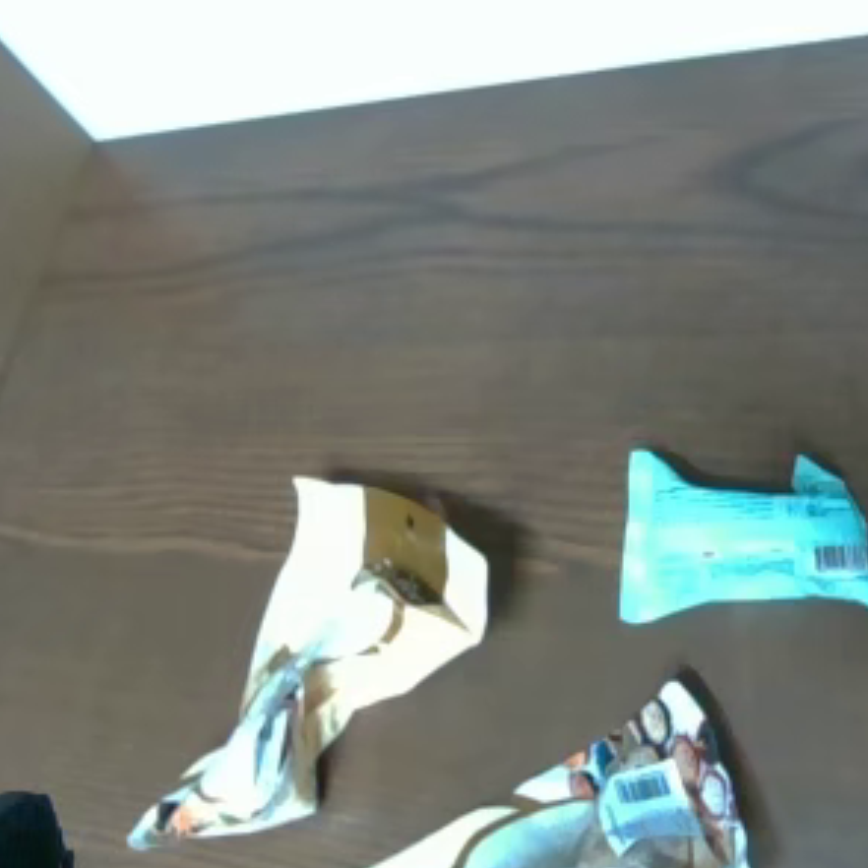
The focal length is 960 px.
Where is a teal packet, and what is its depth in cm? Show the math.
Position in the image: (724, 544)
Endpoints: (627, 535), (866, 535)
Apparent span = 866 - 627 = 239 px
Actual span ≈ 11.0 cm
Depth = focal length * actual span / apparent span = 960 * 11.0 / 239 = 44.2 cm
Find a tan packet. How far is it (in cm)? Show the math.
Position in the image: (376, 600)
Endpoints: (262, 829), (414, 502)
Apparent span = sqrt((414 - 262)^2 + (829 - 502)^2) = 361 px
Actual span ≈ 17.9 cm
Depth = focal length * actual span / apparent span = 960 * 17.9 / 361 = 47.6 cm
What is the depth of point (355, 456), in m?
0.578
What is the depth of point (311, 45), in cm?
66.6
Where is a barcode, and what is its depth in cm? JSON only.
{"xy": [837, 559], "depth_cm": 42.7}
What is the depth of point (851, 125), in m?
0.557
